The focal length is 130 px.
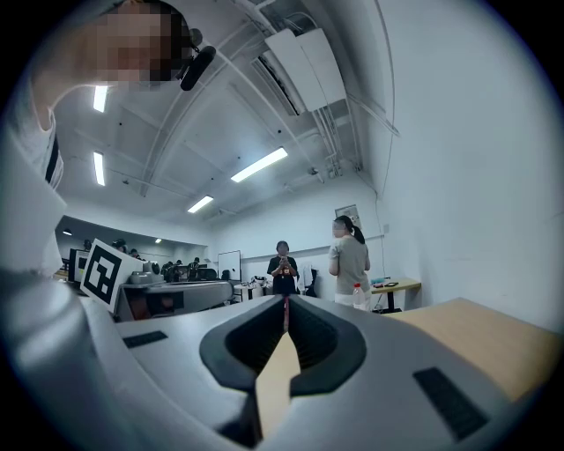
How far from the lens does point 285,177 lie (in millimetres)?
3170

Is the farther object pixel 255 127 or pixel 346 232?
pixel 255 127

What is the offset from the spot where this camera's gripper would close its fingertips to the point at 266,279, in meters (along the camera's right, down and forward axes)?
(-0.429, 1.203, 2.981)

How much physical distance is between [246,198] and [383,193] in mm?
3386

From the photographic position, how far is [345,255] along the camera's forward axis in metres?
1.15

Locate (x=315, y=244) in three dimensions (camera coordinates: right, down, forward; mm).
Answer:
(701, 369, 2912)

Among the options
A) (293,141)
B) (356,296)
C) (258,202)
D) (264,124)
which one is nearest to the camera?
(356,296)

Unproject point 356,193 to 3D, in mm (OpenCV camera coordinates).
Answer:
(1559, -753, 2630)

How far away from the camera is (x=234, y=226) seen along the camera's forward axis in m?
4.38

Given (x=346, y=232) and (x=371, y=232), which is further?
(x=371, y=232)

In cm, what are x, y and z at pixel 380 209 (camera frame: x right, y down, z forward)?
(187.3, -36.9, 226.4)

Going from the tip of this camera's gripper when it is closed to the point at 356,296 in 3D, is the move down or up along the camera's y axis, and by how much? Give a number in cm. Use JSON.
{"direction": "down", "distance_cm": 29.6}

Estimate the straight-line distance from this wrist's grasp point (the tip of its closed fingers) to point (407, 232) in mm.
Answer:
1865

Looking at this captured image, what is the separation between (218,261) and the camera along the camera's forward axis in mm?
4314

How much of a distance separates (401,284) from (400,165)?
1.31 meters

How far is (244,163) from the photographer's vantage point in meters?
2.82

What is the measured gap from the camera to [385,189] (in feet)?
5.74

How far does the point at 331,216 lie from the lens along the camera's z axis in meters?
2.83

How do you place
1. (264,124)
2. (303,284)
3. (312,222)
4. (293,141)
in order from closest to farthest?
(264,124) → (293,141) → (303,284) → (312,222)

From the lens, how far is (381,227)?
225.4cm

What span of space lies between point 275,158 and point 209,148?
5.020ft

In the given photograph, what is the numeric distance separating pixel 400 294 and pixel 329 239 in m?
1.71

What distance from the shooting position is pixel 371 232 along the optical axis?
7.690ft

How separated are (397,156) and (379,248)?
1.77 meters

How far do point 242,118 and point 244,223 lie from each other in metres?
2.94

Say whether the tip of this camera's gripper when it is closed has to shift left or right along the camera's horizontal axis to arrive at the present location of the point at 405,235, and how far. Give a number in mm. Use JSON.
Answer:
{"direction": "right", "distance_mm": 1513}

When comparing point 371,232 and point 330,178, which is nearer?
point 371,232
